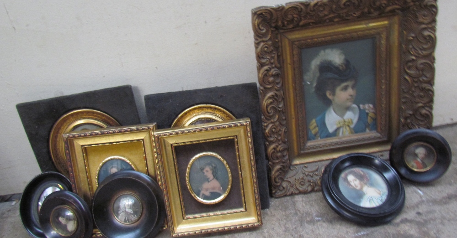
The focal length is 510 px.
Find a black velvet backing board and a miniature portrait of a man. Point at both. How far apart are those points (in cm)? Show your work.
Black velvet backing board: at (225, 100), depth ≈ 68.8 cm
Miniature portrait of a man: at (420, 156), depth ≈ 67.8 cm
Difference in the image plane ≈ 27.1 cm
Depth difference = 68.8 − 67.8 = 1.0 cm
Total distance = √(difference in the image plane² + depth difference²) = √(27.1² + 1.0²) = 27.1 cm
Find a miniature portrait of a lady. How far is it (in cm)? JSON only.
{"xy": [364, 187], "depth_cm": 64.9}
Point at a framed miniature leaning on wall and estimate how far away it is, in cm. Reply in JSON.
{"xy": [209, 177], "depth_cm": 65.7}
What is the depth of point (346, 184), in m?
0.653
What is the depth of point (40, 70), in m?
0.730
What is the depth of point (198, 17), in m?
0.704
